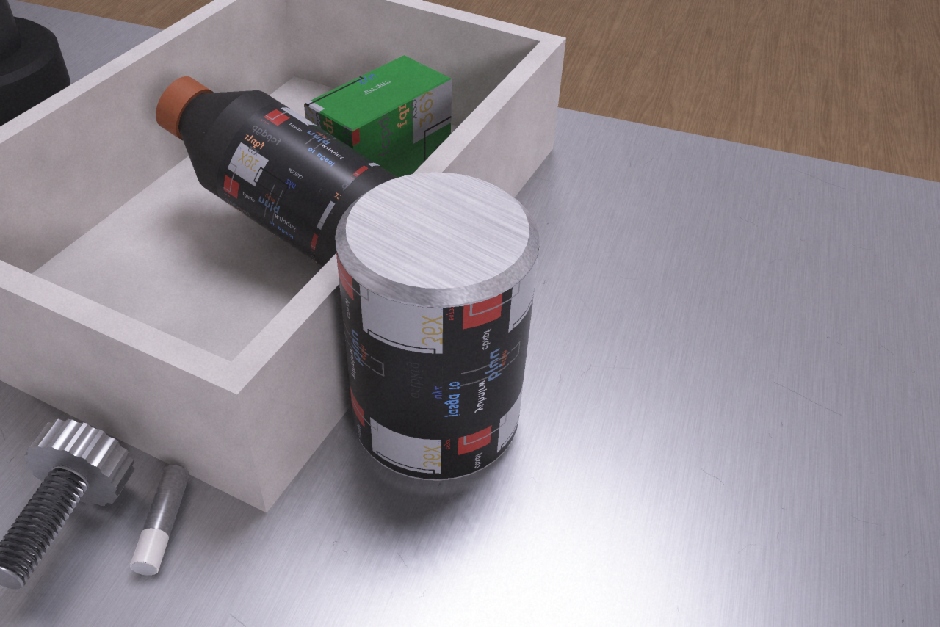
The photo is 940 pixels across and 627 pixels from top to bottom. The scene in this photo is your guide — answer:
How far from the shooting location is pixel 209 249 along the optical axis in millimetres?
455

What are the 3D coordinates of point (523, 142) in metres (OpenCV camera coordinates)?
(0.031, -0.097, 0.482)

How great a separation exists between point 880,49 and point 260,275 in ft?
7.408

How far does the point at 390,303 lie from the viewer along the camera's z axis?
286mm

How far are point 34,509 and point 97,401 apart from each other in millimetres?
53

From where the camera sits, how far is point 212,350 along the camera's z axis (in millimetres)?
403

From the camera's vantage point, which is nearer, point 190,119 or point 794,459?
point 794,459

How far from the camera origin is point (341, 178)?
40.0 cm

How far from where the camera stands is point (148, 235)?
46.1 cm

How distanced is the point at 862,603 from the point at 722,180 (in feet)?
0.899

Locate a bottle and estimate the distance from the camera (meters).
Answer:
(269,162), 0.402 meters

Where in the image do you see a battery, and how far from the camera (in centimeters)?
(160, 520), 33.0 centimeters

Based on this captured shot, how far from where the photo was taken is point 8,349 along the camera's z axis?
36.2 centimetres

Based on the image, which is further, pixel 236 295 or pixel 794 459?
pixel 236 295

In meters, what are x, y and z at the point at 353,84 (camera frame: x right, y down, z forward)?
(-0.063, -0.125, 0.461)

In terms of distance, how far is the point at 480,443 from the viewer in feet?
1.130

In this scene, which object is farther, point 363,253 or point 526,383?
point 526,383

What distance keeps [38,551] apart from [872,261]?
42.8 cm

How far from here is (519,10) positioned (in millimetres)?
2328
